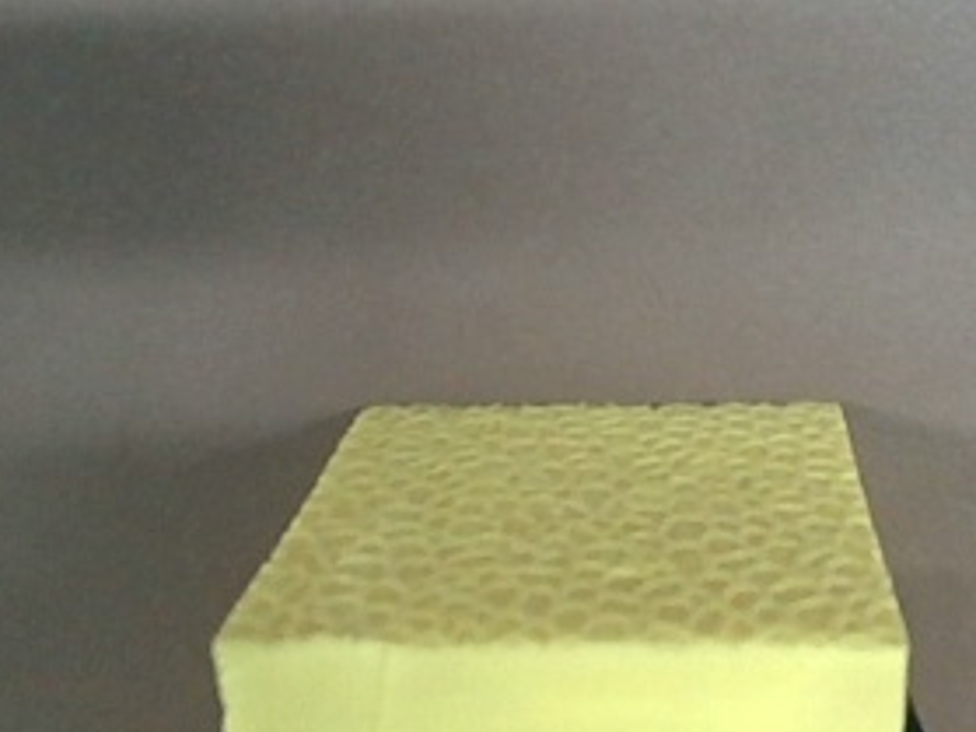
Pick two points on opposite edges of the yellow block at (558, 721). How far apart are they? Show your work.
True size ≈ 5.7 cm
Endpoints: (225, 721), (900, 721)
Size in pixels = 900 − 225 = 675 px
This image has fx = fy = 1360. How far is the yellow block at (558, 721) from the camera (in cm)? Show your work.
Depth = focal length × true size / size in pixels = 1360 × 5.7 / 675 = 11.5 cm
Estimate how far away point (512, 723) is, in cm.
11.3
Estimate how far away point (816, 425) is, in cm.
16.5
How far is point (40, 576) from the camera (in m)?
0.175
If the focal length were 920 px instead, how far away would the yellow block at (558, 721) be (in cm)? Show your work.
Depth = focal length × true size / size in pixels = 920 × 5.7 / 675 = 7.8 cm
